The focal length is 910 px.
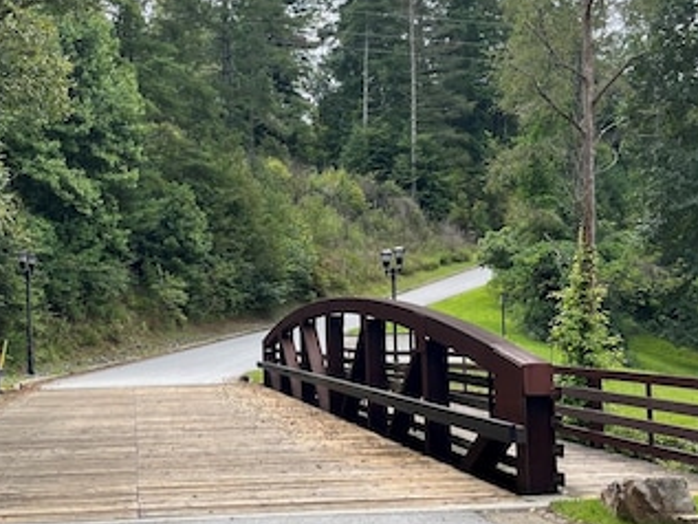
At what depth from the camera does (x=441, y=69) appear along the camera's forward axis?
54.0m

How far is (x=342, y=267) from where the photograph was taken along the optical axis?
4023 centimetres

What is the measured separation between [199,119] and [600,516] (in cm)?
3131

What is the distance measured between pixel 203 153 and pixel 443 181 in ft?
72.3

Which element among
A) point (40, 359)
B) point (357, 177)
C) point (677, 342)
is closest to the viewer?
point (40, 359)

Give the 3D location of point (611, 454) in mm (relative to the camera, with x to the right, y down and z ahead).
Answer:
(2527, 1886, 9032)

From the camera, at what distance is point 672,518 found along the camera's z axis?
4887mm

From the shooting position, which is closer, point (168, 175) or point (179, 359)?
point (179, 359)

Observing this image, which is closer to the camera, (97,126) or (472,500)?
(472,500)

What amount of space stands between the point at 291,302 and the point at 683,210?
15.4 meters

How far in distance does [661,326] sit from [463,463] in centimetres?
2486

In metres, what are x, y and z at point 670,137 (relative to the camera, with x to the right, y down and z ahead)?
(10.12, -3.89, 30.42)

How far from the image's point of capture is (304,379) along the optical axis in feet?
37.3

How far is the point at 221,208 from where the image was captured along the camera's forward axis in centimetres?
3375

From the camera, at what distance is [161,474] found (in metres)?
6.72

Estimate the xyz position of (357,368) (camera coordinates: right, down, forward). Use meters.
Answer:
(0.08, 1.15, 9.71)

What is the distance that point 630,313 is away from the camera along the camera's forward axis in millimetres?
30154

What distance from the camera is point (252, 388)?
14894 mm

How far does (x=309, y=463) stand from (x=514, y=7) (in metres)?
28.4

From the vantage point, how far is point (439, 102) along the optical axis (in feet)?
175

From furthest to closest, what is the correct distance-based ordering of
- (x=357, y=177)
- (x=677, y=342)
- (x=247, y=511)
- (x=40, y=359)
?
(x=357, y=177), (x=677, y=342), (x=40, y=359), (x=247, y=511)

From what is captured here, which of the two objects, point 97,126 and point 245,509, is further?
point 97,126

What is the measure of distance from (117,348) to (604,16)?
1894cm
